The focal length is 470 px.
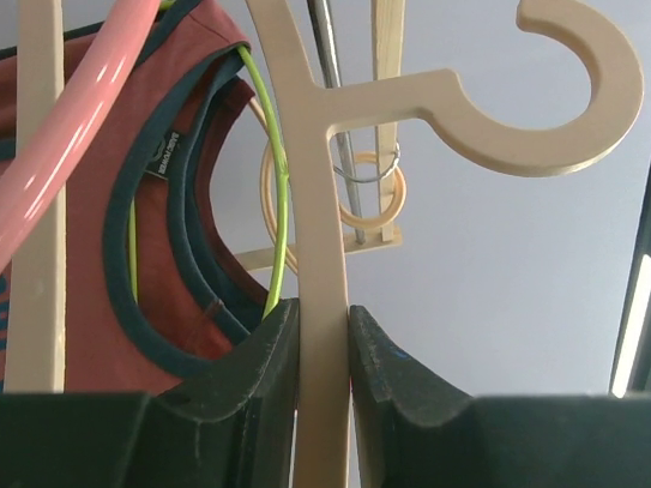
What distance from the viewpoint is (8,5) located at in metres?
0.510

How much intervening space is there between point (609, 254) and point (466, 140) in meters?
0.688

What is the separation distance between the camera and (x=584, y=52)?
0.152 meters

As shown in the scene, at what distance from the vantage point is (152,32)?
0.360 metres

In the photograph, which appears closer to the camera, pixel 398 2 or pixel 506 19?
pixel 398 2

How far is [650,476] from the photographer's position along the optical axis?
3.0 cm

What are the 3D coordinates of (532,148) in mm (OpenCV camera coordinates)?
(65, -30, 148)

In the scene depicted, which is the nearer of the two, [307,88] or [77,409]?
[77,409]

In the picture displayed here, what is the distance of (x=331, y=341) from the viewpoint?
0.138 metres

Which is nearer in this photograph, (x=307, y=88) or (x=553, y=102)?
(x=307, y=88)

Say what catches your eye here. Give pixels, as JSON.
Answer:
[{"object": "bare cream hanger", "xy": [313, 182]}]

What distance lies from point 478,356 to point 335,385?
2.465 ft

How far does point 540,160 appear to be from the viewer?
0.145 metres

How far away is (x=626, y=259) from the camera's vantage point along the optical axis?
72.0 cm

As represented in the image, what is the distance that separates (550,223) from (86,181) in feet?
1.995

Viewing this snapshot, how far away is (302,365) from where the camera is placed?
0.447 ft

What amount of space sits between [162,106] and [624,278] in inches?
28.85

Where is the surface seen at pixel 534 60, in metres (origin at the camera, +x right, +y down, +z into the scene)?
(0.251, -0.220, 0.565)
